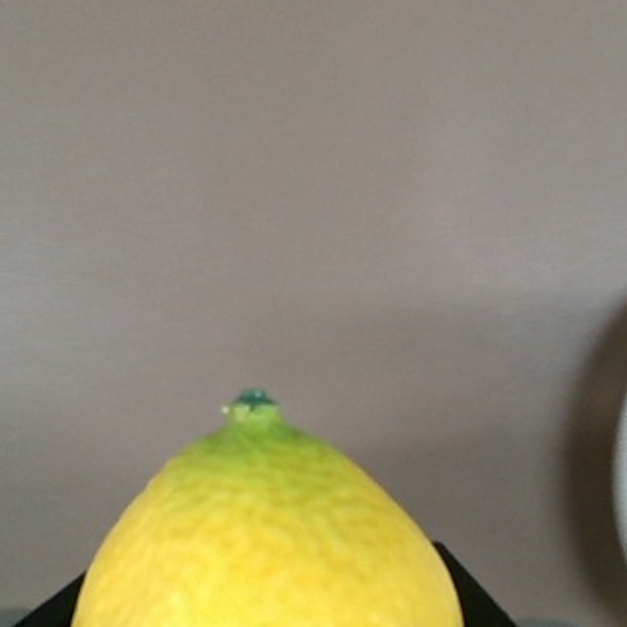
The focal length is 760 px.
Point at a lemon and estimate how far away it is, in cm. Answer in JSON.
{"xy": [265, 614], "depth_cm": 10.2}
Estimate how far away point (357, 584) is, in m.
0.11
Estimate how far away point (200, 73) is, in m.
0.29
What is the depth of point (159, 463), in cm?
28.7
